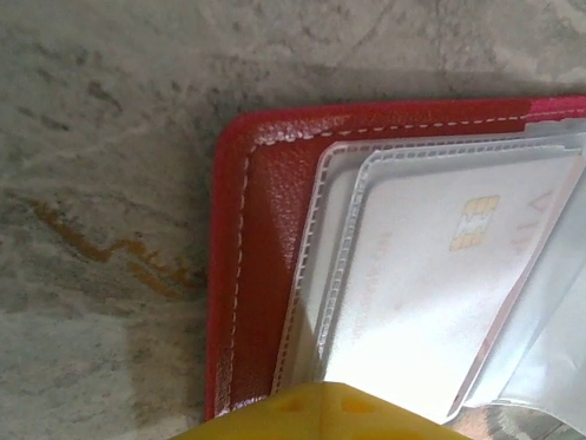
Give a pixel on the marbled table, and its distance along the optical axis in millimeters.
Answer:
(72, 189), 58 millimeters

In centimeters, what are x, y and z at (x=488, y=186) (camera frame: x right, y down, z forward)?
(3.7, -0.6, 8.7)

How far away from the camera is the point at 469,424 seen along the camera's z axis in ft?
0.578

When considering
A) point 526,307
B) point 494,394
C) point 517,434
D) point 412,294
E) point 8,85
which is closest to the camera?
point 8,85

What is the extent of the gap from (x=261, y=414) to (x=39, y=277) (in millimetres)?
40

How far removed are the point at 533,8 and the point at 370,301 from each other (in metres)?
0.058

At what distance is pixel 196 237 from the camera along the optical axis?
0.070 m

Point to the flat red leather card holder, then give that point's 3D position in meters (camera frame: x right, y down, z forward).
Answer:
[255, 247], at (-0.006, 0.004, 0.072)

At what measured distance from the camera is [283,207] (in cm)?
7.0

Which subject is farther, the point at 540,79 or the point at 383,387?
the point at 383,387

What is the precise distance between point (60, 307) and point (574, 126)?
0.333ft

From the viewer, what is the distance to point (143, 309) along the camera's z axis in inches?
2.86

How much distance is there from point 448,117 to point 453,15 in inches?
0.61

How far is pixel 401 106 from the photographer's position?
71 millimetres

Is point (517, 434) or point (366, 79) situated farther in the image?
point (517, 434)

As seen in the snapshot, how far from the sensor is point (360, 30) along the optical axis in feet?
0.209

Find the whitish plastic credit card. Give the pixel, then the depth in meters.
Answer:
[426, 260], 0.089 meters

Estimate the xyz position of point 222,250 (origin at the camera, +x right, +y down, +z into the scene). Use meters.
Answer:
(-0.011, 0.005, 0.070)

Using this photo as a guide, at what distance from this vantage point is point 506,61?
0.260ft

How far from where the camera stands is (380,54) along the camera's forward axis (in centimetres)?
6.7
